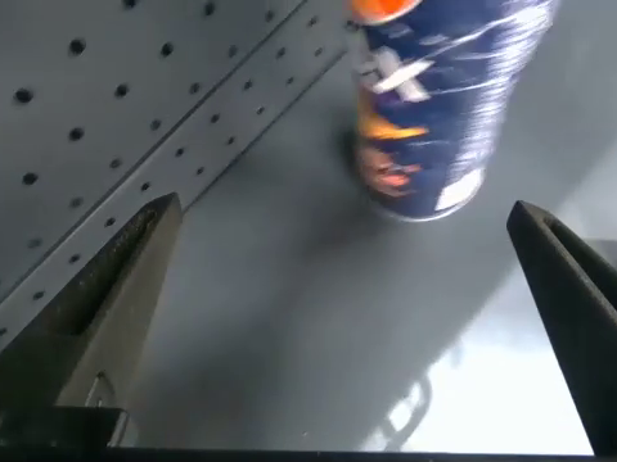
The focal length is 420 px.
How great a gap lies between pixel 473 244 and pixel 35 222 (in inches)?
8.08

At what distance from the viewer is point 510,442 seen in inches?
7.41

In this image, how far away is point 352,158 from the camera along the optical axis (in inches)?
9.47

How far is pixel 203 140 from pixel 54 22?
3.57 inches

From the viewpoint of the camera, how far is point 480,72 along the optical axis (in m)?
0.13

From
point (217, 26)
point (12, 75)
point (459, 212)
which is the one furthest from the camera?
point (459, 212)

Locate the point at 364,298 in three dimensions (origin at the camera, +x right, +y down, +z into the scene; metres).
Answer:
(0.029, 0.035, 0.216)

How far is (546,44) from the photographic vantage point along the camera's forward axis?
0.25 meters

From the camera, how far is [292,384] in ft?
0.68

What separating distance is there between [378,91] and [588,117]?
158 mm

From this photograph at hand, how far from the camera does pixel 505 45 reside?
0.12 m

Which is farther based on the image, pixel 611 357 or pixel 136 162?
pixel 136 162

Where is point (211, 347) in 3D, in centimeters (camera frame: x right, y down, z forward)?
(-5.1, 6.1, 21.8)

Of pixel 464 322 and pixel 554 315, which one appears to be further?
pixel 464 322

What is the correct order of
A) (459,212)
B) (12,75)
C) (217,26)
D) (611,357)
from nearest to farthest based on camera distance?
(611,357) < (12,75) < (217,26) < (459,212)

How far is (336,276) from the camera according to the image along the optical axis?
0.22 metres

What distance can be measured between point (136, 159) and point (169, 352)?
10.1 cm

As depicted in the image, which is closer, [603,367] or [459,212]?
[603,367]

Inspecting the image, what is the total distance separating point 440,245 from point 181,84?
14.9 centimetres

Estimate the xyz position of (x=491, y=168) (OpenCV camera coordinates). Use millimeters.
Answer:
(101, -34, 230)

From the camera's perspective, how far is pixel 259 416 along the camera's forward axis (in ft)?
0.68

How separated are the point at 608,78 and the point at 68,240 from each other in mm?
300

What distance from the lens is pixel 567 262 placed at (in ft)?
0.31
